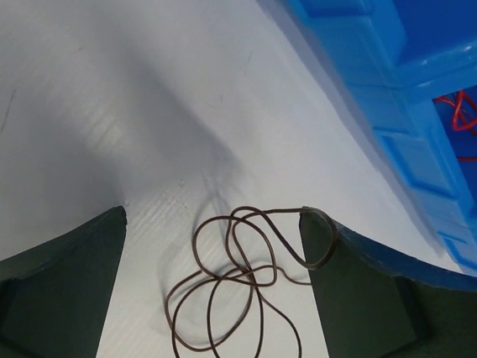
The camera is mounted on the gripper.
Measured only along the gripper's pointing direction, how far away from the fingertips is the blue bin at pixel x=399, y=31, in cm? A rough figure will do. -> 5
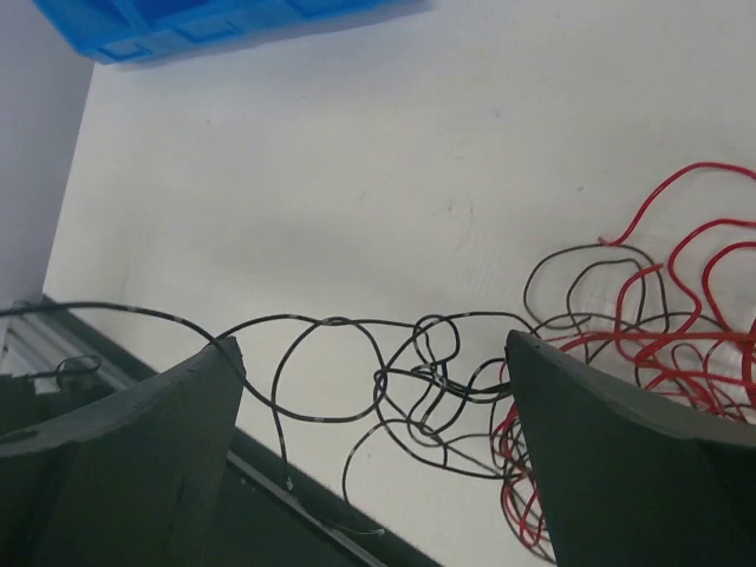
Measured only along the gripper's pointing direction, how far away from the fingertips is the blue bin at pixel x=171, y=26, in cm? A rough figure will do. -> 39
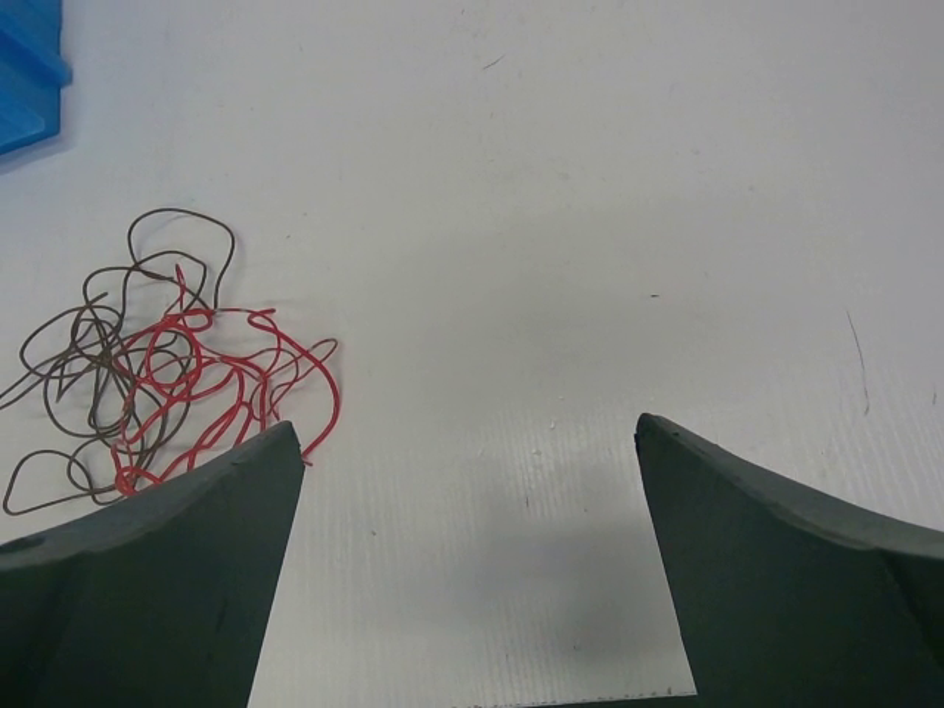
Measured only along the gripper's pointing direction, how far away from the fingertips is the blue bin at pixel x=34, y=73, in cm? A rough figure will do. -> 32
